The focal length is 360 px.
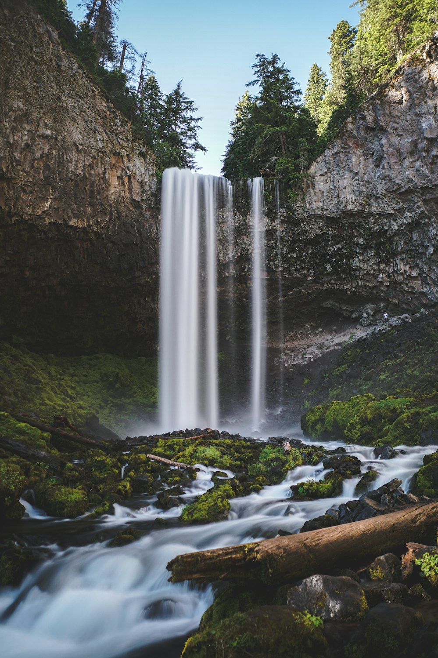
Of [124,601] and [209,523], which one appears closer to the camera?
[124,601]

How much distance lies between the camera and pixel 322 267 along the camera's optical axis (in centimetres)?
2011

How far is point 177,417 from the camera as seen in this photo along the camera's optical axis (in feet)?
60.8

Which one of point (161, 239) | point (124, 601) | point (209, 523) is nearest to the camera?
point (124, 601)

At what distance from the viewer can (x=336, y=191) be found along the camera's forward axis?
18.4 m

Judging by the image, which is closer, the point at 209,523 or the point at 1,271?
the point at 209,523

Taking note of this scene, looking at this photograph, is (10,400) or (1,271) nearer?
(10,400)

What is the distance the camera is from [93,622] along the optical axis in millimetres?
3659

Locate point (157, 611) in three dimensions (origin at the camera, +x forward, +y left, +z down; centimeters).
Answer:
(371, 63, 290)

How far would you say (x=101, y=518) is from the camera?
5713 mm

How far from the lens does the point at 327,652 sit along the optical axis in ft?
8.01

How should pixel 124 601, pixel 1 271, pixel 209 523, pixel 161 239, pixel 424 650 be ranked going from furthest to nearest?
1. pixel 161 239
2. pixel 1 271
3. pixel 209 523
4. pixel 124 601
5. pixel 424 650

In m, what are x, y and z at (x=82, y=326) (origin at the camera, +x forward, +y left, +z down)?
(18.44, 6.98, -0.14)

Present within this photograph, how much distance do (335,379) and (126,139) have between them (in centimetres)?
1518

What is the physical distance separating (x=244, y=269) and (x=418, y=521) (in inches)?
697

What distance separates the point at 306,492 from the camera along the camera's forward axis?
6381mm

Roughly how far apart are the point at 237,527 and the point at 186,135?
25.9m

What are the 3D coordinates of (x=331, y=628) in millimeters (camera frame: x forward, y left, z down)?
(2573, -803, 2135)

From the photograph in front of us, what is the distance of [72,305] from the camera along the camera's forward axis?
695 inches

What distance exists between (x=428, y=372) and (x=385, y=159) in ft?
34.8

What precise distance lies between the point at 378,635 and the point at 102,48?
101 ft

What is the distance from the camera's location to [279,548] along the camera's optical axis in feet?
9.58

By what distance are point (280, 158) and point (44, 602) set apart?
20.8 meters
